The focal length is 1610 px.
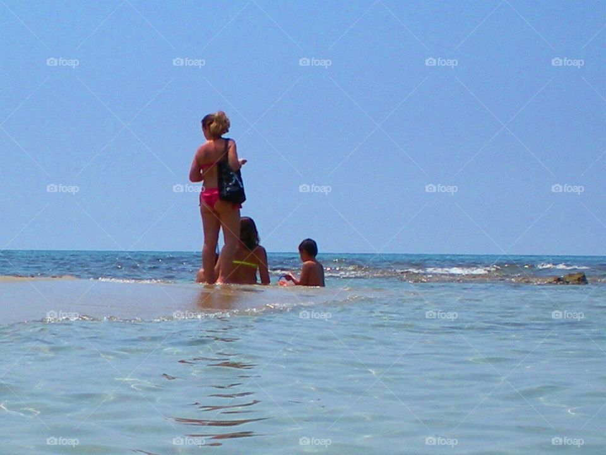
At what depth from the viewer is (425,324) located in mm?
12375

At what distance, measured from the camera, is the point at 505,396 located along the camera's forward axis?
729 centimetres

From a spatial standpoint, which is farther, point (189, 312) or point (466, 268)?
point (466, 268)

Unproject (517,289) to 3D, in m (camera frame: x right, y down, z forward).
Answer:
(3.44, 0.99, 25.75)

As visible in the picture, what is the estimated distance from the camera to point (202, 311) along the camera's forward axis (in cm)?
1217

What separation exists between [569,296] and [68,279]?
635 centimetres

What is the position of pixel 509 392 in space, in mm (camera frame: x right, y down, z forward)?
(957, 764, 7434)

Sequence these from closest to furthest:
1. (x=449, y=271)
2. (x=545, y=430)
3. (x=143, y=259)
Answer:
(x=545, y=430) → (x=449, y=271) → (x=143, y=259)

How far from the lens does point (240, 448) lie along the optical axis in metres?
5.48

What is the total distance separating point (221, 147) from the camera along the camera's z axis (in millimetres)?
15734

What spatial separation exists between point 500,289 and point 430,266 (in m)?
34.9

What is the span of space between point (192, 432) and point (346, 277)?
3751 centimetres

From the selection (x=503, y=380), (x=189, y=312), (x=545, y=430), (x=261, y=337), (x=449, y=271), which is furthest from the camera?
(x=449, y=271)

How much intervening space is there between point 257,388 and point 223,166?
8.56m

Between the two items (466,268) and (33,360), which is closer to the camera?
(33,360)

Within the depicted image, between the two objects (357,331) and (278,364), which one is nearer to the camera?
(278,364)

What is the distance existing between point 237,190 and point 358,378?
7.90 m

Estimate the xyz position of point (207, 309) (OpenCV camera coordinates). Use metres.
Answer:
(-0.73, 0.63, 12.34)

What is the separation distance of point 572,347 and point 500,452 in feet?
16.0

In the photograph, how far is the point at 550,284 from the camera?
105 ft

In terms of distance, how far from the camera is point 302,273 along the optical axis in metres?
19.3

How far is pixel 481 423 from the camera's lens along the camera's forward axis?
635 cm

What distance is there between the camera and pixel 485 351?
9.80 m
